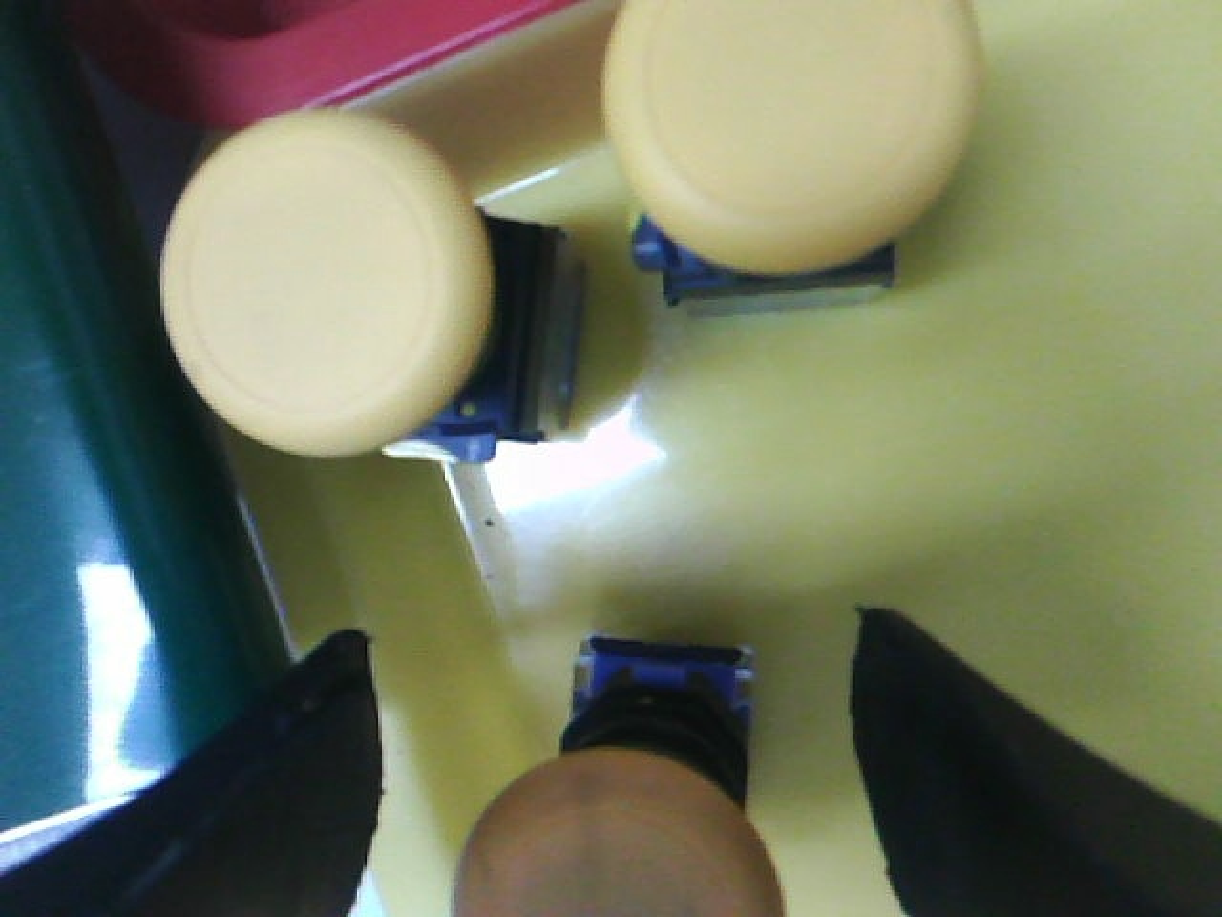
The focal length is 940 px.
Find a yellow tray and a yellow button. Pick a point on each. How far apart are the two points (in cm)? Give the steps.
Yellow tray: pixel (982, 449), depth ≈ 16.9 cm
Yellow button: pixel (329, 262), depth ≈ 10.5 cm
Difference across the image ≈ 10.1 cm
Depth difference = 16.9 - 10.5 = 6.4 cm
Distance = sqrt(difference across the image^2 + depth difference^2) = sqrt(10.1^2 + 6.4^2) = 12.0 cm
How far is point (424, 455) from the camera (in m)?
0.145
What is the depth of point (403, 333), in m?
0.104
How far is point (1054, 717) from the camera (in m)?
0.168
